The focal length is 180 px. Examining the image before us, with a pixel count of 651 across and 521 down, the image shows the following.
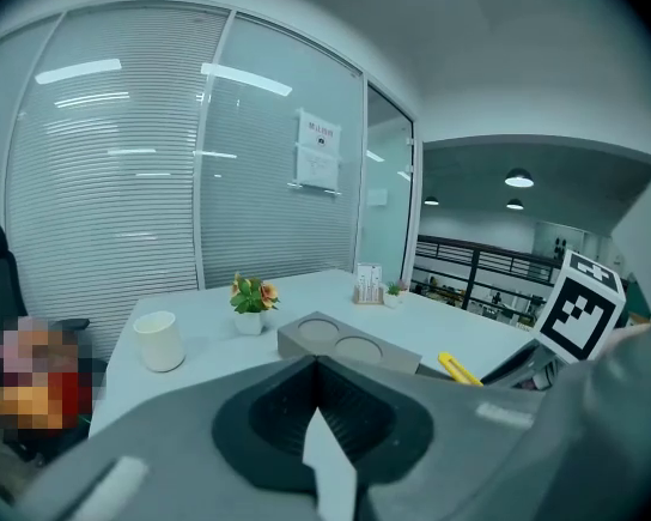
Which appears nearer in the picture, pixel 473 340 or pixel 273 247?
pixel 473 340

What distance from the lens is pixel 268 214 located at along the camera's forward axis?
3.098 feet

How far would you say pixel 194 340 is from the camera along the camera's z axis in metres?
0.334

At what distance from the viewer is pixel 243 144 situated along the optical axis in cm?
77.9

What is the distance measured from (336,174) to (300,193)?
1.005ft

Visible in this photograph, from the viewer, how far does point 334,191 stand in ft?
3.847

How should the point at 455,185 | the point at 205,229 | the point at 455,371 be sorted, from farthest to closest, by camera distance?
the point at 455,185 → the point at 205,229 → the point at 455,371

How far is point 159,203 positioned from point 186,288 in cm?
41.5

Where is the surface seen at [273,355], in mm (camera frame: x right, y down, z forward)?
(-105, 193, 332)

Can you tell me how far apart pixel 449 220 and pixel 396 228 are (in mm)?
4344

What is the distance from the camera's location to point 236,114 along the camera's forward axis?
715 millimetres

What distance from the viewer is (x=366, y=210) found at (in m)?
1.481

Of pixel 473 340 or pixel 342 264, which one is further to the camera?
pixel 342 264

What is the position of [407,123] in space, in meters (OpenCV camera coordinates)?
(0.916, -1.506, 1.664)

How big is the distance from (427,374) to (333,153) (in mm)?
1234

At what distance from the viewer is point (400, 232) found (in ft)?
6.202

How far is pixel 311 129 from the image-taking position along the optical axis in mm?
970

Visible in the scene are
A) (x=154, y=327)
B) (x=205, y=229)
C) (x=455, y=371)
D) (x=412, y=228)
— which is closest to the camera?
(x=455, y=371)

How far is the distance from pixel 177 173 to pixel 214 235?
1.116ft

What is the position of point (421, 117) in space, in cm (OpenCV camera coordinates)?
(116.9, -170.9, 174.1)

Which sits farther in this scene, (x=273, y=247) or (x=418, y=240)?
(x=418, y=240)

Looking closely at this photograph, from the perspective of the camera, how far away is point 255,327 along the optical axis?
1.255 ft

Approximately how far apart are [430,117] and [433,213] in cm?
410.0
